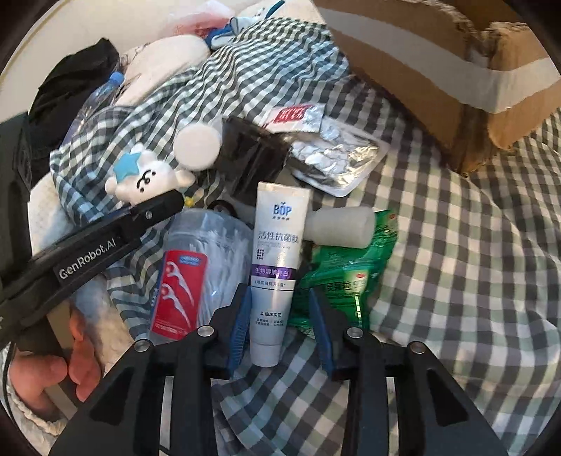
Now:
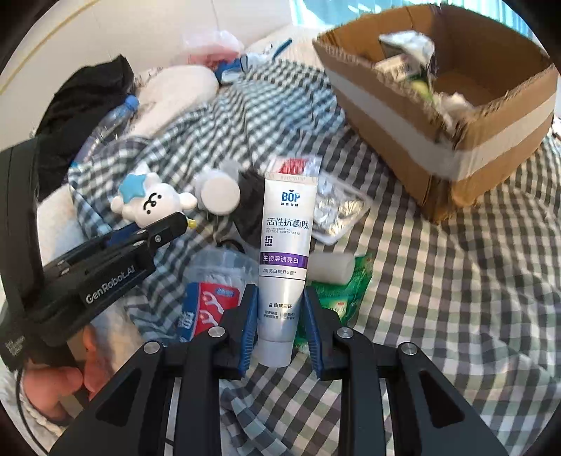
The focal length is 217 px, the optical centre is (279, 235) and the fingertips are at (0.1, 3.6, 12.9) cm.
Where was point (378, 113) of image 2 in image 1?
[386, 39]
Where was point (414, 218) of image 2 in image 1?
[440, 167]
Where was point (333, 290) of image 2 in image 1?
[349, 257]
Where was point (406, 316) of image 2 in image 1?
[440, 288]
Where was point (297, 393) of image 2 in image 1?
[305, 389]
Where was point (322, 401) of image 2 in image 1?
[334, 400]
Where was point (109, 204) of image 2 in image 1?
[90, 179]
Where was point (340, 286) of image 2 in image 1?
[358, 250]
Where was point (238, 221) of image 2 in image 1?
[228, 179]
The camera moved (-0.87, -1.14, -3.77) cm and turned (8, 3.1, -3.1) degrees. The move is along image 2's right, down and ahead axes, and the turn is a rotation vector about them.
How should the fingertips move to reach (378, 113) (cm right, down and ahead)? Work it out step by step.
In image 1: (386, 39)
Lens distortion: too large to triangulate
Depth ≈ 14.3 cm
Right of the camera ≈ 8.1 cm
Down from the camera ≈ -10.0 cm
Offset = (right, down, depth) − fingertips = (8.1, -10.0, 14.3) − (0.1, 3.6, 12.9) = (8.0, -13.6, 1.4) cm
Between the fingers? no
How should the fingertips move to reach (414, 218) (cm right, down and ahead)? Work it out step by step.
In image 1: (440, 167)
Lens distortion: too large to triangulate
Depth ≈ 17.9 cm
Right of the camera ≈ 13.0 cm
Down from the camera ≈ -1.7 cm
Offset = (right, down, depth) − fingertips = (13.0, -1.7, 17.9) − (0.1, 3.6, 12.9) = (12.9, -5.3, 5.0) cm
Between the fingers? no
